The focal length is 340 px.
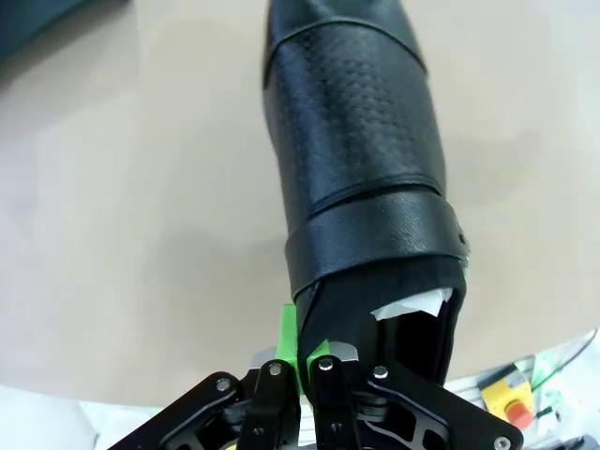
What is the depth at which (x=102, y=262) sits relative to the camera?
11.08 inches

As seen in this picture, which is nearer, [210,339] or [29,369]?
[210,339]

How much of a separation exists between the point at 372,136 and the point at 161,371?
0.31 metres

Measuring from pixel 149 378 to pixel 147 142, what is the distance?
0.24 m

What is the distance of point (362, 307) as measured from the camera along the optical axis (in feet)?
0.35

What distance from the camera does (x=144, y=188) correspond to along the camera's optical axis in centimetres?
26.3

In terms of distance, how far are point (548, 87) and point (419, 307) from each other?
0.27 m

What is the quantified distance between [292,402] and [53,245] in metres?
0.31

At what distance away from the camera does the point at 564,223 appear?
26.0cm

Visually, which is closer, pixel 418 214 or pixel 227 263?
pixel 418 214

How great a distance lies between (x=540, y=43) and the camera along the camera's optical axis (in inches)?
8.63

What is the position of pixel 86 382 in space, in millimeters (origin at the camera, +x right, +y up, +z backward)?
(-261, -184, -323)

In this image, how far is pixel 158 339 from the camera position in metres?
0.30

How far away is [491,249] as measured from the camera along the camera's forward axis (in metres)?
0.27

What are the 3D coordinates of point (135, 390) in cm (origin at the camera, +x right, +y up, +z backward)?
(-18.7, -17.9, -31.9)

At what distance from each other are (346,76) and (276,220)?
160 millimetres

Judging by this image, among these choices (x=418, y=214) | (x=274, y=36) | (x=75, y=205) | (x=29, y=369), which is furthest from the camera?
(x=29, y=369)

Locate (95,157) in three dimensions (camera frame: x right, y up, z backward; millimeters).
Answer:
(-183, 64, -257)

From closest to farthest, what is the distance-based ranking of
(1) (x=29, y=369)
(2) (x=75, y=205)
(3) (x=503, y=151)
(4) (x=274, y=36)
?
(4) (x=274, y=36), (3) (x=503, y=151), (2) (x=75, y=205), (1) (x=29, y=369)

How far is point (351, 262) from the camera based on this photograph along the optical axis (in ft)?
0.34

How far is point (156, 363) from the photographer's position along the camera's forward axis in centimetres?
30.7

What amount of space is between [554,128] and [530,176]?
0.05 metres
